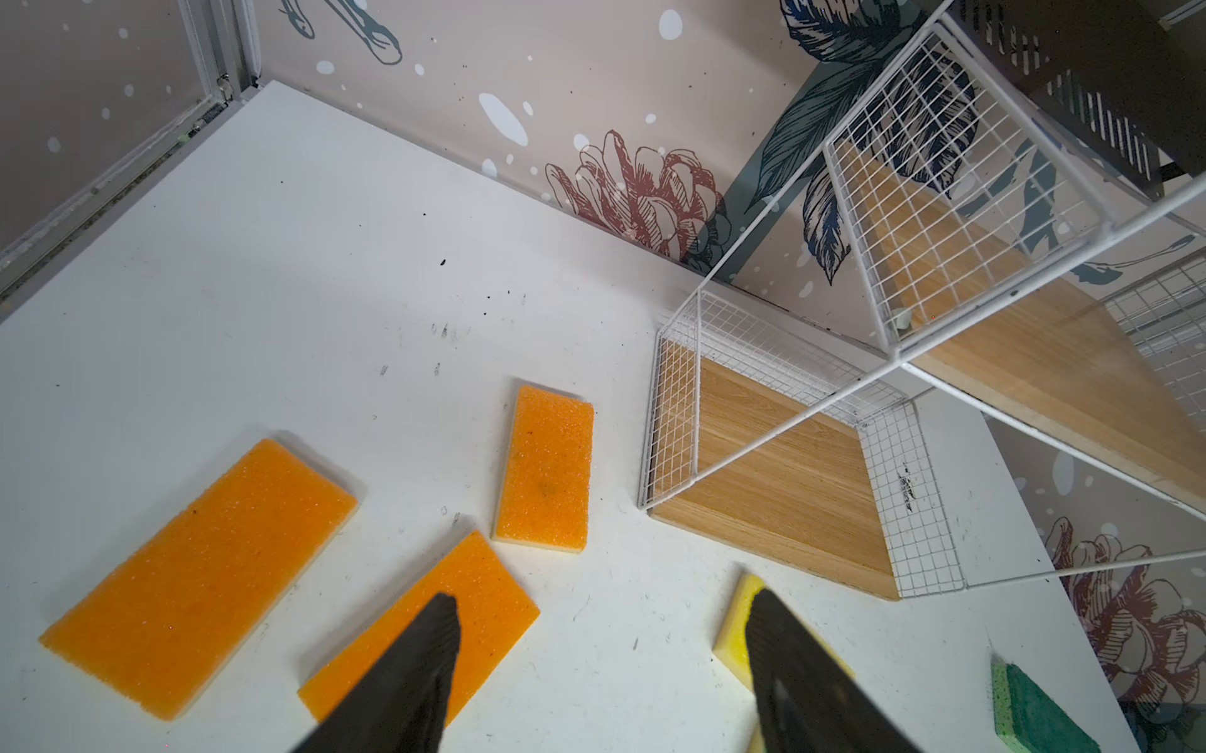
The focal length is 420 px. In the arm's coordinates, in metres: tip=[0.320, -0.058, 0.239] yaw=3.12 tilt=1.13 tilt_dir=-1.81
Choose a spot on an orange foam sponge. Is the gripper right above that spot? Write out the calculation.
Orange foam sponge: pixel (157, 629)
Going straight down, the gripper lands at: (443, 662)
Offset right in the image ~ -0.140 m
Offset up in the image ~ 0.012 m
Image right, in the arm's axes = (cos(yaw), sin(yaw)) = (cos(3.12), sin(3.12)) = (-1.000, 0.022)
Image up, in the arm's axes = (-sin(yaw), cos(yaw)) = (-0.022, -1.000)
Move = offset right * image right + offset up * image up = -0.140 * (-1.000, 0.022) + 0.012 * (-0.022, -1.000) = (0.140, -0.015) m
Goal = tip + move = (0.320, -0.058) + (0.140, -0.015) = (0.460, -0.073) m
Length of the move = sqrt(0.140**2 + (-0.015)**2) = 0.141 m
Lined up (within 0.02 m)? 0.141 >= 0.02, so no
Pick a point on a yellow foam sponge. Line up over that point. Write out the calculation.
Yellow foam sponge: pixel (730, 649)
Going straight down, the gripper lands at: (443, 662)
Offset right in the image ~ 0.211 m
Offset up in the image ~ 0.009 m
Image right, in the arm's axes = (cos(yaw), sin(yaw)) = (cos(3.12), sin(3.12)) = (-1.000, 0.022)
Image up, in the arm's axes = (-sin(yaw), cos(yaw)) = (-0.022, -1.000)
Move = offset right * image right + offset up * image up = 0.211 * (-1.000, 0.022) + 0.009 * (-0.022, -1.000) = (-0.211, -0.004) m
Goal = tip + move = (0.320, -0.058) + (-0.211, -0.004) = (0.109, -0.062) m
Length of the move = sqrt((-0.211)**2 + (-0.004)**2) = 0.211 m
Lined up already (within 0.02 m)? 0.211 >= 0.02, so no
